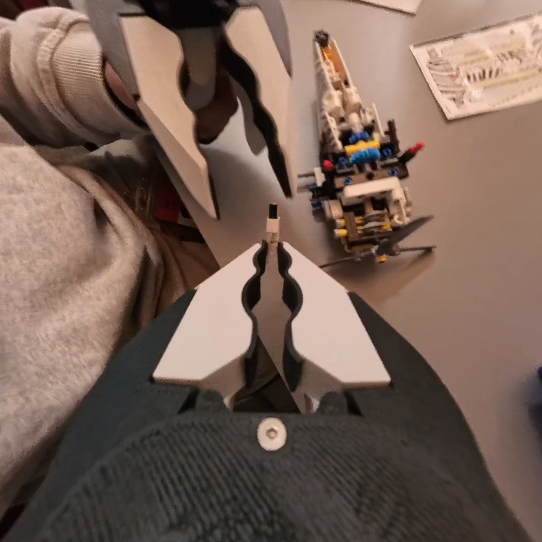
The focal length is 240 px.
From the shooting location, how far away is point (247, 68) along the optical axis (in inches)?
5.09

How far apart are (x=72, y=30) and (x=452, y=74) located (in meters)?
0.361

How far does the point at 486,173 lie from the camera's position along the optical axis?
8.79 inches

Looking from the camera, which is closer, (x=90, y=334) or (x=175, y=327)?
(x=175, y=327)

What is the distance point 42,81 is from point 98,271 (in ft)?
0.568

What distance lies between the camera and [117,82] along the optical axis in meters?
0.182

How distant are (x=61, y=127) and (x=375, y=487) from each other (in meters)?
0.378

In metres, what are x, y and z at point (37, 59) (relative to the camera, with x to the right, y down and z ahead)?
(-0.197, -0.179, 0.203)

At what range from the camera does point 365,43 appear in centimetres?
27.1

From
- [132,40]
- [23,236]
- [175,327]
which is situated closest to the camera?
[175,327]

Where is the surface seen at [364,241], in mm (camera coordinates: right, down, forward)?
(71, -22, 183)

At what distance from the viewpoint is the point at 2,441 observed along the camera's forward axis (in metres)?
0.143

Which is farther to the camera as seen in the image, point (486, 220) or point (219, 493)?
point (486, 220)

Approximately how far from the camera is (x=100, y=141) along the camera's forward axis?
265 millimetres

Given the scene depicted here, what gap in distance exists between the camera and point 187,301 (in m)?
0.089

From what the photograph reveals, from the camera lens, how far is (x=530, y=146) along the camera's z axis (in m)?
0.224

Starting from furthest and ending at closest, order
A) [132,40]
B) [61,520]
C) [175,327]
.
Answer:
[132,40] > [175,327] > [61,520]

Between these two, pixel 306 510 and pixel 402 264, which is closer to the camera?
pixel 306 510

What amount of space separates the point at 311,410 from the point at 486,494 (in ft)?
0.525

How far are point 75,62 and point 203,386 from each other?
0.277 meters

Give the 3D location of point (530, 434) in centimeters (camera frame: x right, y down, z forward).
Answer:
(18.5, 11.7, 17.7)

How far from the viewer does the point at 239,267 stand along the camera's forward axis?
0.351 ft

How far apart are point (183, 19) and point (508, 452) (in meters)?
0.348
